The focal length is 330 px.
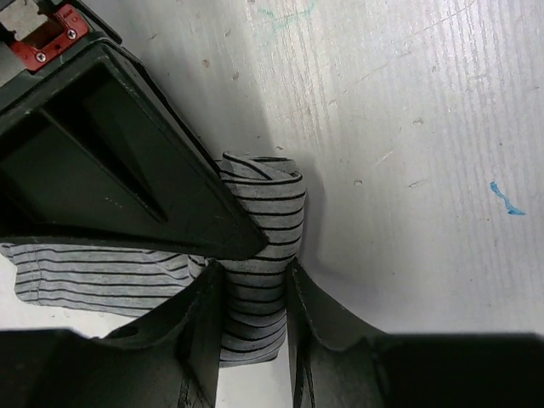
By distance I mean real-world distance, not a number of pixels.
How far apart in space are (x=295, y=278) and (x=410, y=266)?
0.054m

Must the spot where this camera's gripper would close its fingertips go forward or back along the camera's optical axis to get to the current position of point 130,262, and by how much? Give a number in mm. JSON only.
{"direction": "forward", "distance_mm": 27}

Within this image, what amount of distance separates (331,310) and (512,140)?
3.54 inches

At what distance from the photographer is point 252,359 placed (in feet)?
0.466

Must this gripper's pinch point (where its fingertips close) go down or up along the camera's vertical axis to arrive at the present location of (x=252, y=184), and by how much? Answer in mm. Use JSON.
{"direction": "up", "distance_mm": 33}

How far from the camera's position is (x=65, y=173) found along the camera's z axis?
9.8 cm

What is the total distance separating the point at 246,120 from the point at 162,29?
0.056m

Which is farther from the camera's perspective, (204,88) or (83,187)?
(204,88)

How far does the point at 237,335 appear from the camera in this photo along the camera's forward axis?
0.136m

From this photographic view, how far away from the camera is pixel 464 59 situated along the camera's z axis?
11.4 centimetres

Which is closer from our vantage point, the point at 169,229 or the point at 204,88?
the point at 169,229

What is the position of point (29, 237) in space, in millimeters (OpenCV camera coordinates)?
(-78, 10, 103)

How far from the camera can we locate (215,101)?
5.74 inches

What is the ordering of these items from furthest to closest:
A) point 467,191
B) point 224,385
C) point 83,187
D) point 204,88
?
point 224,385 → point 204,88 → point 467,191 → point 83,187

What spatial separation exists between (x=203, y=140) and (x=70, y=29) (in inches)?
2.88

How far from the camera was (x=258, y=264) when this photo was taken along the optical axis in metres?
0.130

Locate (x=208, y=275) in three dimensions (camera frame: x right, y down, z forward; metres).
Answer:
(-0.024, 0.024, 0.115)

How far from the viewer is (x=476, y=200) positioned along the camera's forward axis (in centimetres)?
12.3

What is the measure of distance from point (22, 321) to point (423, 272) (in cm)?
25.8

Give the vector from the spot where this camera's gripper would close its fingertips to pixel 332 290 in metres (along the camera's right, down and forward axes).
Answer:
(0.033, 0.013, 0.001)

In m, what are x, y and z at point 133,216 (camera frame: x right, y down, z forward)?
(-0.048, 0.003, 0.110)

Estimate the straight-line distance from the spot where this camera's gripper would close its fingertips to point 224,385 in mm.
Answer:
86

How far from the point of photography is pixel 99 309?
191mm

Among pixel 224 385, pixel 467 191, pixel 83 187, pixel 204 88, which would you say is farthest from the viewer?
pixel 224 385

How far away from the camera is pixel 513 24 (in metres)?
0.108

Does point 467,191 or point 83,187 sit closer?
point 83,187
